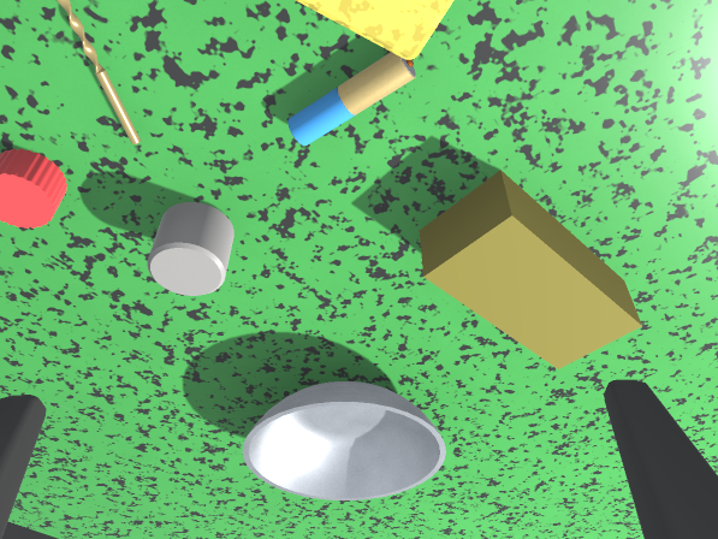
Question: how far ahead of the gripper tips is the cap along its axis
Measure in inches.
Answer: 4.2 inches

Question: Report fingertip-to-point [447, 72] range. Measure in inches.
Answer: 4.9 inches

Question: Tell me whether the block located at [526, 273] is left or right of the end effector.
Answer: right

Question: What distance is the block located at [526, 273] from the camera at in inches?
Answer: 9.2 inches

